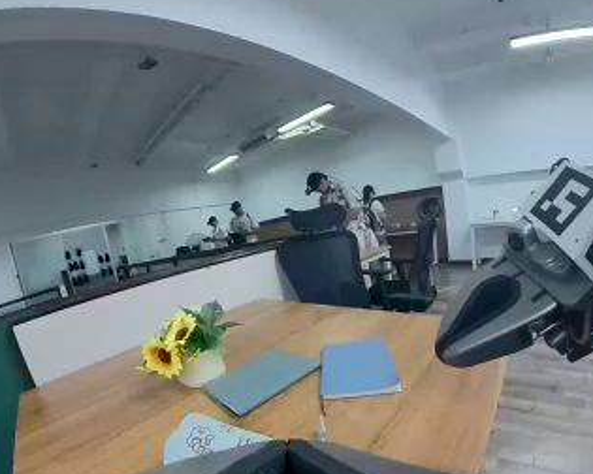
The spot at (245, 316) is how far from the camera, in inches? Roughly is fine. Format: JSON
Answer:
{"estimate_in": 40}
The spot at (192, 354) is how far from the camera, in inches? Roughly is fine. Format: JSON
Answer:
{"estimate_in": 21}
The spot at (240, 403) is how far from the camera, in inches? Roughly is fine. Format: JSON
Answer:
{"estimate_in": 18}
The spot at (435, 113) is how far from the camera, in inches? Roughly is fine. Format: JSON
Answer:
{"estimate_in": 148}
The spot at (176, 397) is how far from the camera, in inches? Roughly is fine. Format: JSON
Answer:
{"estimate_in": 20}
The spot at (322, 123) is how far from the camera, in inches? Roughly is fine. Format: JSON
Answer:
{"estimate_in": 201}
